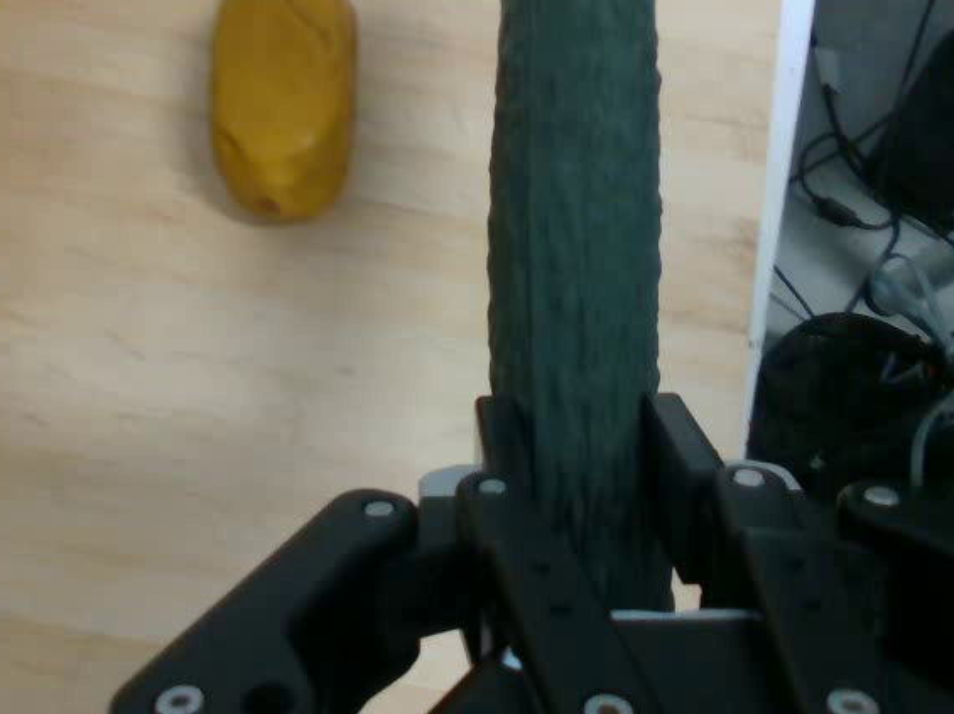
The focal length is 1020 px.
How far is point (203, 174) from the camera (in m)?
0.38
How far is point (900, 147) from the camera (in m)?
1.10
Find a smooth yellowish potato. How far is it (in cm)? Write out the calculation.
Location: (282, 91)
Edges: (210, 92), (355, 92)
Size in the image = 355 - 210 = 145 px
Real size ≈ 4.9 cm
Depth = focal length × real size / size in the image = 1020 × 4.9 / 145 = 34.5 cm
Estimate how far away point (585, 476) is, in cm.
18.2
